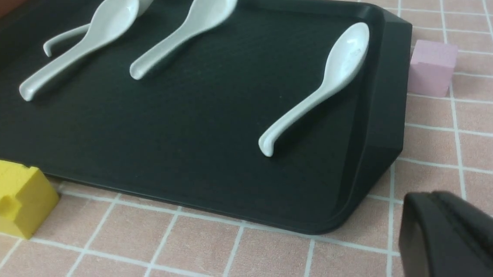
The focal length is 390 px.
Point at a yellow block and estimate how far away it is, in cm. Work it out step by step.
Location: (13, 197)
Opposite edges: (11, 235), (27, 167)
Span in pixels = sqrt((27 - 11)**2 + (235 - 167)**2) = 70 px
Real span ~ 5.0 cm
Depth = focal length * real span / span in pixels = 390 * 5.0 / 70 = 27.9 cm
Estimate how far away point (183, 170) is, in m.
0.31
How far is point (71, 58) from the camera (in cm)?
40.4
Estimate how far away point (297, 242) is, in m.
0.27
